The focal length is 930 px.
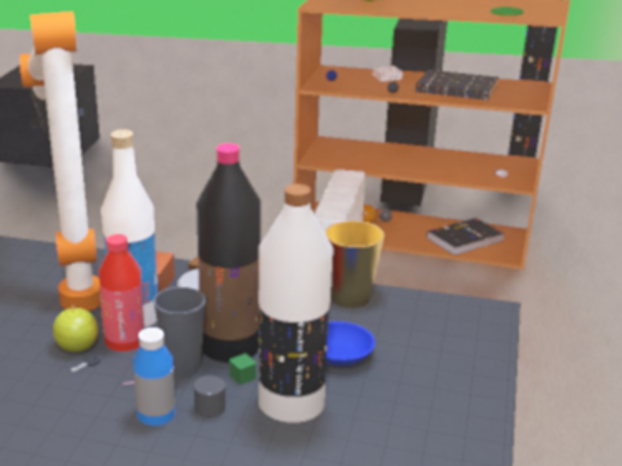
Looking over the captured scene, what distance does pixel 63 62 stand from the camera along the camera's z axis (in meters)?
1.276

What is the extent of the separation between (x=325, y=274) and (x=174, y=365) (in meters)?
0.283

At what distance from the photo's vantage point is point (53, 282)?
4.938 ft

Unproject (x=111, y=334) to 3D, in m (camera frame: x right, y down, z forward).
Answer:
(-0.288, 0.147, 1.324)

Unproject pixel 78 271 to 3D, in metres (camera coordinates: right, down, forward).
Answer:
(-0.358, 0.058, 1.404)

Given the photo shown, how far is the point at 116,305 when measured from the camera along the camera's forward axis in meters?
1.299

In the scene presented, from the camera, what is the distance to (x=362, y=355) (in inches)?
51.34

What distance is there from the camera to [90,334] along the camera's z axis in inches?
51.48

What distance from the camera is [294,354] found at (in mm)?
1160

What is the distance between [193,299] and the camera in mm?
1286

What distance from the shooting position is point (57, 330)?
1.300 meters

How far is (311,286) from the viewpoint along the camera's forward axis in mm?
1121

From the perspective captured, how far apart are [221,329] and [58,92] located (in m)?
0.406

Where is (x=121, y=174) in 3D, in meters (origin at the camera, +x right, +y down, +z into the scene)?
(-0.266, -0.083, 1.298)
